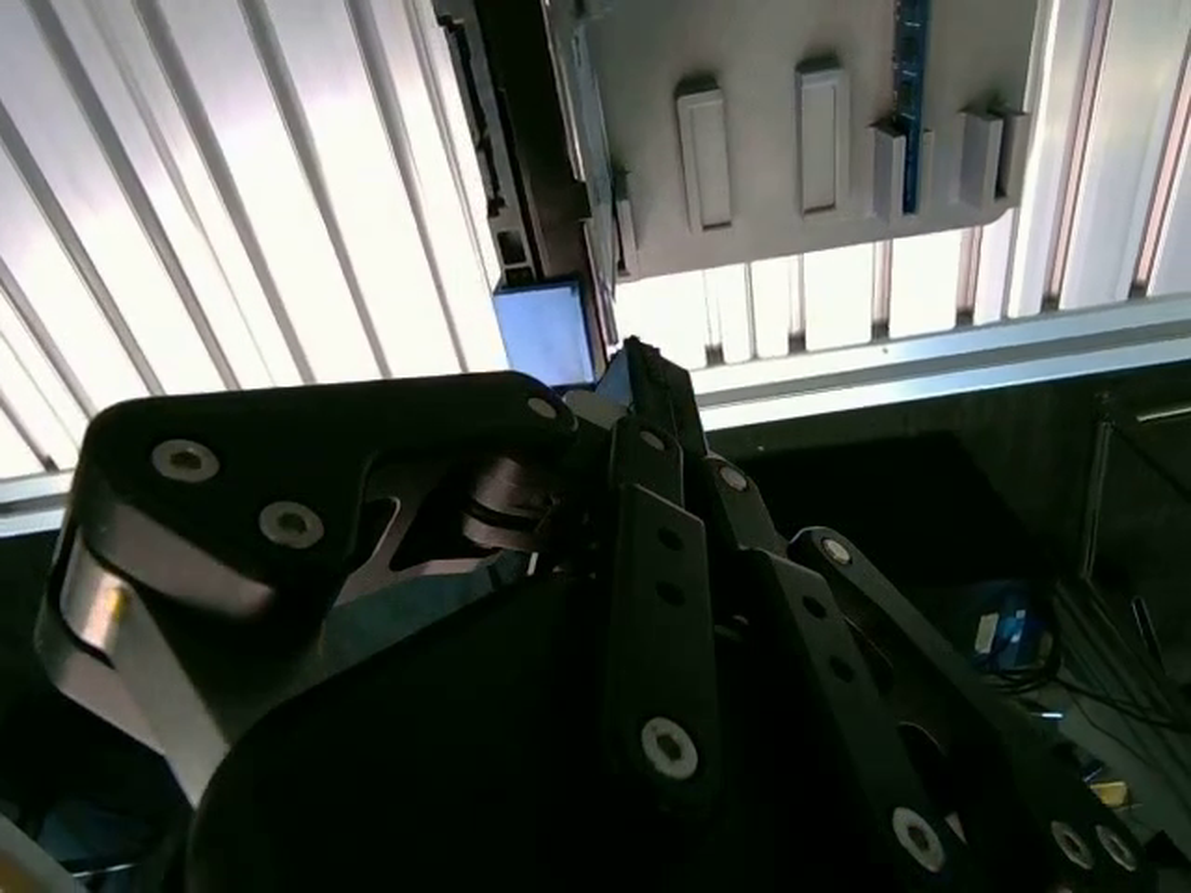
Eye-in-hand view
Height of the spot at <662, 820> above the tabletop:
0.287 metres
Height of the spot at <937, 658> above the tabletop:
0.250 metres
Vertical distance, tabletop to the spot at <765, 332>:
0.000 metres
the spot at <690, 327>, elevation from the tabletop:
0.000 metres
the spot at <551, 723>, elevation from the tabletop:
0.276 metres
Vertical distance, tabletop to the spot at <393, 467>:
0.243 metres
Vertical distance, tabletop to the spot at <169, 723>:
0.276 metres
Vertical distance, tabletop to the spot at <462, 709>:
0.277 metres
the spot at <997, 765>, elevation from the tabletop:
0.268 metres
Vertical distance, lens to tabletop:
0.320 metres
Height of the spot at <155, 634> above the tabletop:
0.271 metres
